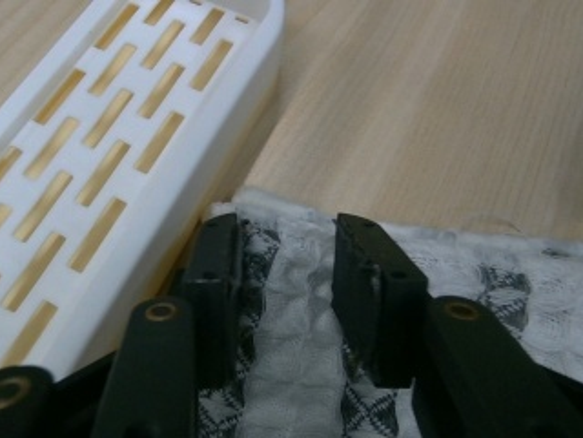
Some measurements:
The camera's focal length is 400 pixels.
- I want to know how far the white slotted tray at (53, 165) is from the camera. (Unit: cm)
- 10.6 centimetres
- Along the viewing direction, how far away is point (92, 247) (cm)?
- 9.9 centimetres
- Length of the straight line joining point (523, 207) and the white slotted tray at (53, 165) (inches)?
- 5.6 inches
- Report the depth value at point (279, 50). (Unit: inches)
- 4.9 inches
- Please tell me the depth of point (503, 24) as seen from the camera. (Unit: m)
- 0.157 metres
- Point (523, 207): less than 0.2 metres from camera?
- yes
